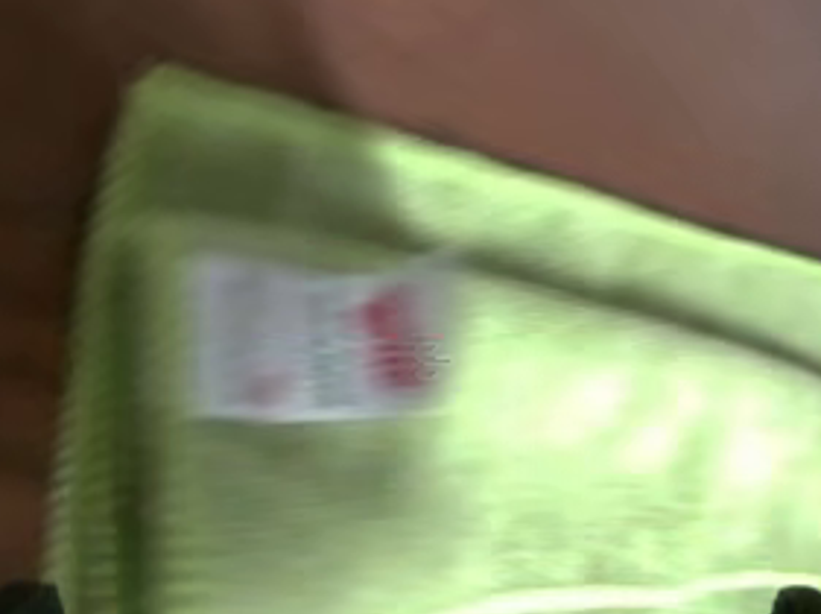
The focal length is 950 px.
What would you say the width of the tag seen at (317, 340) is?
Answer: 2 centimeters.
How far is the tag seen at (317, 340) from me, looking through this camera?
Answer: 14 centimeters.
